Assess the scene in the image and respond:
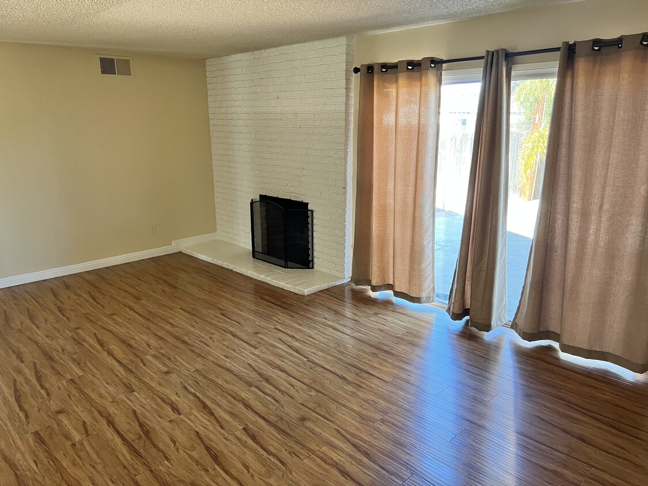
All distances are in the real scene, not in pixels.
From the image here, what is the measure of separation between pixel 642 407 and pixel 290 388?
82.2 inches

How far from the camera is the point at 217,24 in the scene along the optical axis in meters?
3.51

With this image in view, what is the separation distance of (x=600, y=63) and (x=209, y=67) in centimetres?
440

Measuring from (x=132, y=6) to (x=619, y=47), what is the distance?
299 centimetres

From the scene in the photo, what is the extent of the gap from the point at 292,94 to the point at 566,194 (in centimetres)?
288

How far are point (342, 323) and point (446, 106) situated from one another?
199 centimetres

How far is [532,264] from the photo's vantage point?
325 cm

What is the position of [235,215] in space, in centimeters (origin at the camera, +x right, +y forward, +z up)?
(-114, 592, 35)

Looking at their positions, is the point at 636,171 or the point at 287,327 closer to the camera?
the point at 636,171

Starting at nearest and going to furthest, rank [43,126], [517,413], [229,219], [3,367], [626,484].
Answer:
[626,484]
[517,413]
[3,367]
[43,126]
[229,219]

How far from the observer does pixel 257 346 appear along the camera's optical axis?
11.3ft

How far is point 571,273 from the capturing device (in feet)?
10.1

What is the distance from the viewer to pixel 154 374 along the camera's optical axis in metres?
3.06

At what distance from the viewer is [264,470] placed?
221 cm

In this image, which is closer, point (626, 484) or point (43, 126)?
point (626, 484)

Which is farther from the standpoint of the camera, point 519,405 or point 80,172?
point 80,172

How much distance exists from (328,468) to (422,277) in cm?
213

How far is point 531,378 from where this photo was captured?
2.99 m

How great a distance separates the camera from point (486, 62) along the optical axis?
3248mm

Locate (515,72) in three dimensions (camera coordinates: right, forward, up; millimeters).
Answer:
(1349, 3225, 1201)

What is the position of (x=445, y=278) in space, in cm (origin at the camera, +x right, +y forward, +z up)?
(109, 412, -32)

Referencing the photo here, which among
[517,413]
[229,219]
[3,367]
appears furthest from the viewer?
[229,219]

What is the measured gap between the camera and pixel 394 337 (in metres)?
3.57
